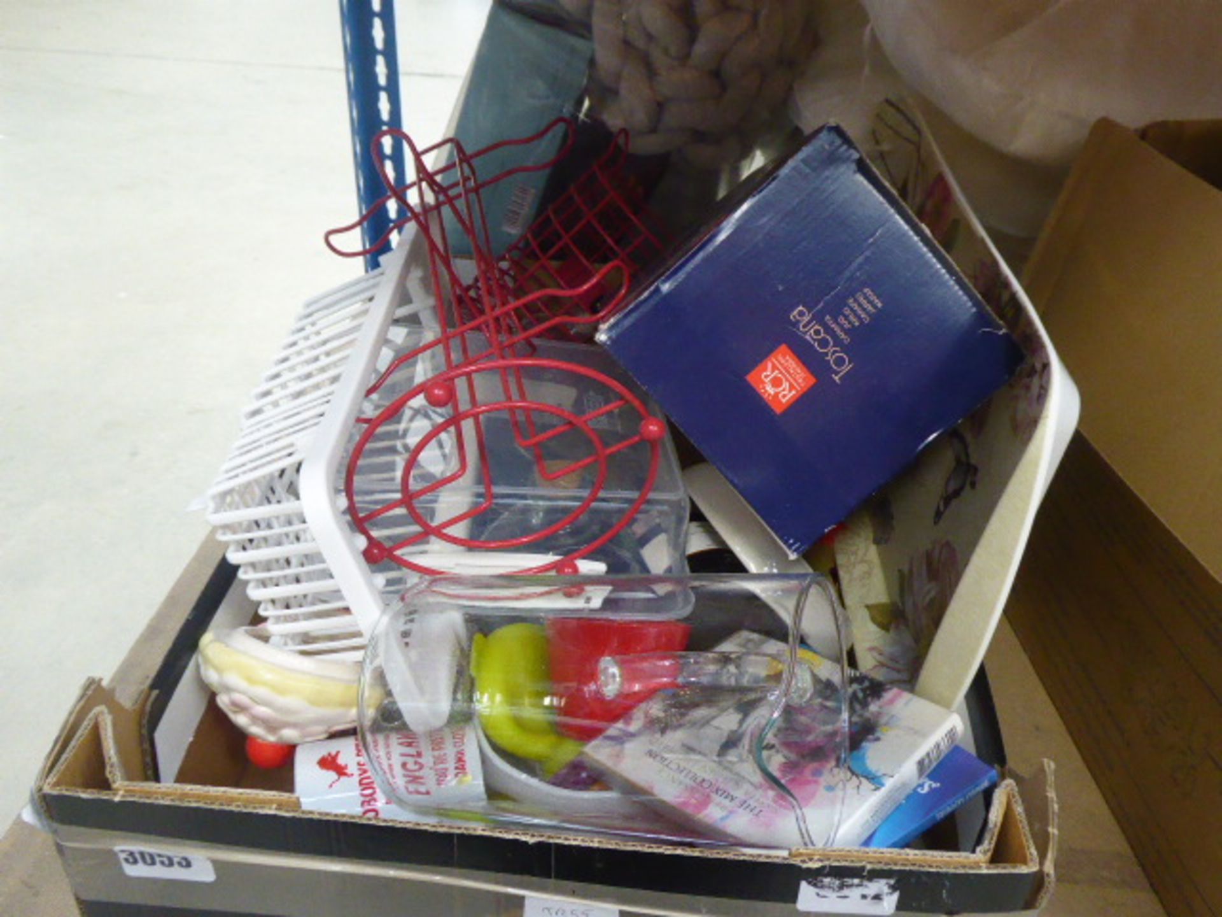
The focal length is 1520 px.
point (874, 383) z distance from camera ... 0.743 m.
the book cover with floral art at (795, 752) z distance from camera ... 0.732 m.
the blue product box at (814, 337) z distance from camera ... 0.741 m.
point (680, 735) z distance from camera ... 0.736 m.
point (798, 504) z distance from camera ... 0.767 m.
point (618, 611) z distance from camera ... 0.793 m.
